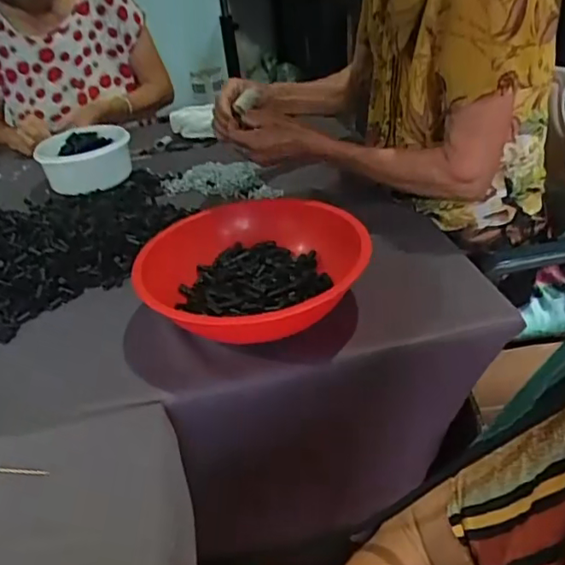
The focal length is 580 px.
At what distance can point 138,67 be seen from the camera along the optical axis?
133.2cm

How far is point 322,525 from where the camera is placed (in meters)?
0.69

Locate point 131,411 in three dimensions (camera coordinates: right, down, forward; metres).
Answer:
(-0.141, 0.121, 0.544)

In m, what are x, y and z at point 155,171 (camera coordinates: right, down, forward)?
(-0.231, -0.203, 1.064)

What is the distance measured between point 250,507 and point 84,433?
0.24 m

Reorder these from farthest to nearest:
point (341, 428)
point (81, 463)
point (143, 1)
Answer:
point (143, 1) → point (341, 428) → point (81, 463)

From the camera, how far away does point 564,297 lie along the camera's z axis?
85.1cm

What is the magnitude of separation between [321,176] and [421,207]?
0.19 meters

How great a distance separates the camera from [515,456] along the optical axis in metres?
0.28

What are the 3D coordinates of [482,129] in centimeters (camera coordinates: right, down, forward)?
(23.9, -18.3, 69.5)

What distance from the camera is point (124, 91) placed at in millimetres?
1305

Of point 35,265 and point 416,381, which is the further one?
point 35,265

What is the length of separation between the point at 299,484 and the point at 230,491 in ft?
0.26

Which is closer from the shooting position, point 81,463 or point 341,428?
point 81,463

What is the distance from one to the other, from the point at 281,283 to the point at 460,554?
1.287 feet

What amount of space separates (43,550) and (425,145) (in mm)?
623

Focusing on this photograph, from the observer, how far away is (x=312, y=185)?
0.94 m

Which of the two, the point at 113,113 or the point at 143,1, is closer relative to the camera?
the point at 113,113

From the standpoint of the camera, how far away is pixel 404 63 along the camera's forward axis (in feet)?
2.35

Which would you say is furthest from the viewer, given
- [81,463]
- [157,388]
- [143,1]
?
[143,1]

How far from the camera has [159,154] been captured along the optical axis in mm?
1139

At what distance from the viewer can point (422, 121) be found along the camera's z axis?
75.0cm

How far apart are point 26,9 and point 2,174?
33.8 cm
